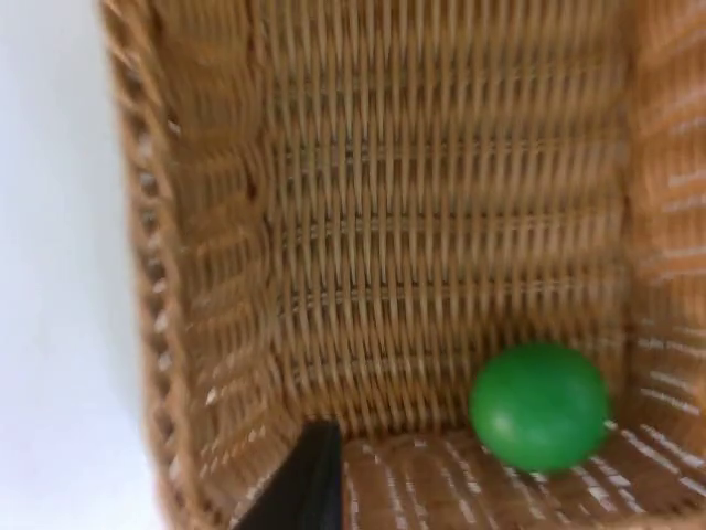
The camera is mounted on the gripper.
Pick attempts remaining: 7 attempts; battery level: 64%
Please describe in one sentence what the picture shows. The picture shows a brown woven basket on a white surface, with a smooth, rounded green object inside it and a dark shape at the bottom edge.
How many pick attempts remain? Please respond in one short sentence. There are 7 pick attempts remaining.
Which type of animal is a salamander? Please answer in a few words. It is an amphibian.
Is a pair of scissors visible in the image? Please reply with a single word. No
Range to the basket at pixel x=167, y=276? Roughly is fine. 197 mm
